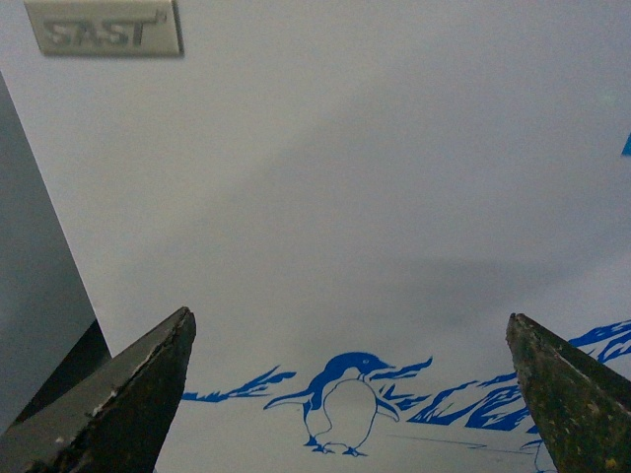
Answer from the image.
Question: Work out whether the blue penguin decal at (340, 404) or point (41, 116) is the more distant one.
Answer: blue penguin decal at (340, 404)

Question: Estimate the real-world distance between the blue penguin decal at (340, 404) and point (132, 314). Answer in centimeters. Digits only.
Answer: 15.8

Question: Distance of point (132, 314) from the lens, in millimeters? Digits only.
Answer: 259

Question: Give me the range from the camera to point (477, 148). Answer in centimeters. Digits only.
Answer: 18.4

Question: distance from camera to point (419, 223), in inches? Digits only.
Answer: 8.1

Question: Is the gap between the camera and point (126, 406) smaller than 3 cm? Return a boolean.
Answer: false

